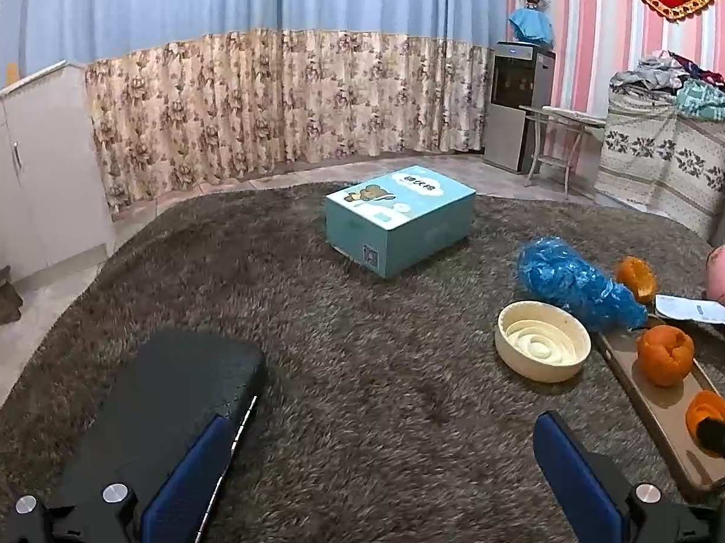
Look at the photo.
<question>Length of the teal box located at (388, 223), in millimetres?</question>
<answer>Roughly 125 millimetres at its longest.</answer>
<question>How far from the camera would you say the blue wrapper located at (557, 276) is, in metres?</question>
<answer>It's about 0.227 metres away.</answer>
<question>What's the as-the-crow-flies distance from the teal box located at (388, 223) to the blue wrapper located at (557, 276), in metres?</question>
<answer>I'd say 0.122 metres.</answer>
